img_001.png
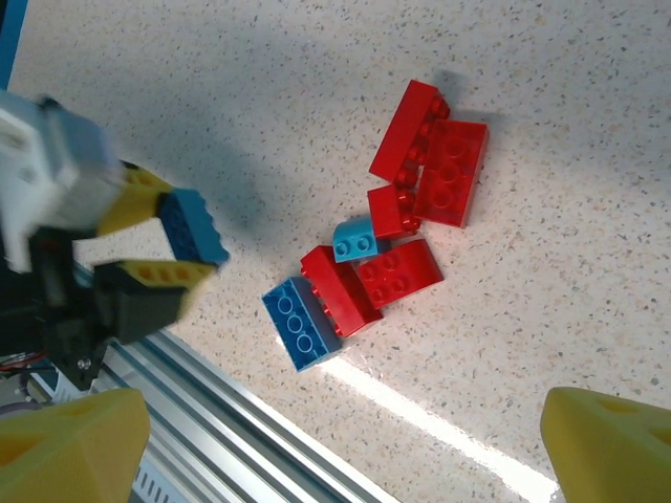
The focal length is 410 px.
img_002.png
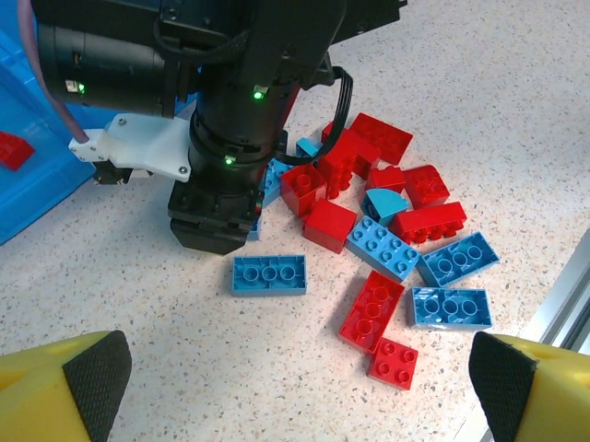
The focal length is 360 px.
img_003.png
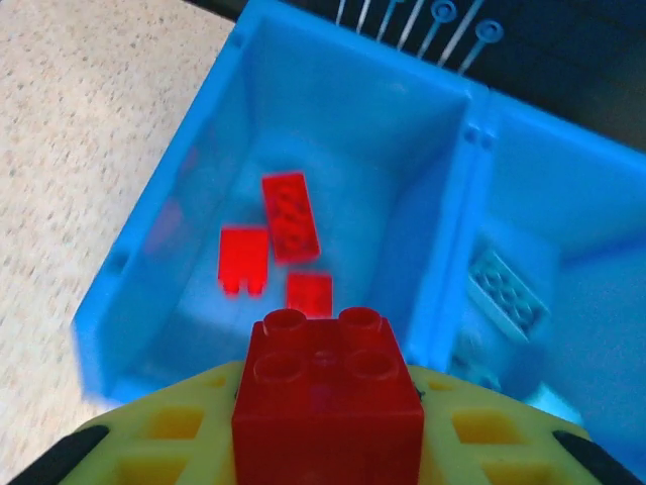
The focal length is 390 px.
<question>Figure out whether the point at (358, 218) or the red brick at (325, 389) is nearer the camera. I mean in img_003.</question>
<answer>The red brick at (325, 389)</answer>
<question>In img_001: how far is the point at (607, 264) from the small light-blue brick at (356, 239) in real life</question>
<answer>Roughly 14.8cm</answer>
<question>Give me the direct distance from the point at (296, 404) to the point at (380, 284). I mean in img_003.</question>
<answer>Roughly 21.8cm</answer>
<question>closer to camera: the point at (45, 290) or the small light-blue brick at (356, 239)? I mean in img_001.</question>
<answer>The point at (45, 290)</answer>
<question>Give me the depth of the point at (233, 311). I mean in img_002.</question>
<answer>Roughly 31.9cm</answer>
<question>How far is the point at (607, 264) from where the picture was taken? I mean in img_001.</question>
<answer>Roughly 23.3cm</answer>
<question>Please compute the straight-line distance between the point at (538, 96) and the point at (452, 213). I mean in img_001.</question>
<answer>Roughly 9.0cm</answer>
